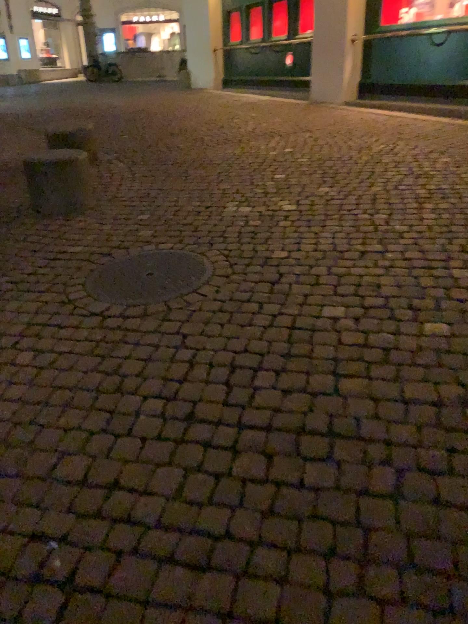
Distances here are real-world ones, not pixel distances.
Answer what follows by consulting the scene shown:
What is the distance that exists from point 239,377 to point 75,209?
2.57 meters

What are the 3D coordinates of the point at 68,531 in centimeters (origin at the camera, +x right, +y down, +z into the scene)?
(-47, 64, 146)

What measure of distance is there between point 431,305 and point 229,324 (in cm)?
93

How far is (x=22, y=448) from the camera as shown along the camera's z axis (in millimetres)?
1788

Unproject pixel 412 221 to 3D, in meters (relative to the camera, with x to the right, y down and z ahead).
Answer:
(1.15, -0.54, 3.31)

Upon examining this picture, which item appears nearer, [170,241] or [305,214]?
[170,241]

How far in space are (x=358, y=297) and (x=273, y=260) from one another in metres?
0.64

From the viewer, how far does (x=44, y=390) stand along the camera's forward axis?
2076 mm

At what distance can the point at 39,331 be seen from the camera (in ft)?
8.14

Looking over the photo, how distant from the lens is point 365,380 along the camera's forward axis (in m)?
1.93

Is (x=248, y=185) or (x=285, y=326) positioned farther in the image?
(x=248, y=185)

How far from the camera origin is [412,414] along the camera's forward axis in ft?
5.76

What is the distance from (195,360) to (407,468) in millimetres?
949

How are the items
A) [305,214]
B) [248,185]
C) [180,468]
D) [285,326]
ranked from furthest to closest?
[248,185] → [305,214] → [285,326] → [180,468]

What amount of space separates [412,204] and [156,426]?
2.59 metres

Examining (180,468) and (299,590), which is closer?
(299,590)

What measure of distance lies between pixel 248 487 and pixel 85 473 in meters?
0.53

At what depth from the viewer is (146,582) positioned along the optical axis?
51.1 inches

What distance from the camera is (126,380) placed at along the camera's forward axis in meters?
2.08

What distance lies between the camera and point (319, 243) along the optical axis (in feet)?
10.2

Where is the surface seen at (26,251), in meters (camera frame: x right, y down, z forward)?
(-1.36, -0.36, 3.39)

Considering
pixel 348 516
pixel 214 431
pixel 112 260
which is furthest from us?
pixel 112 260

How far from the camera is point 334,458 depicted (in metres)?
1.61
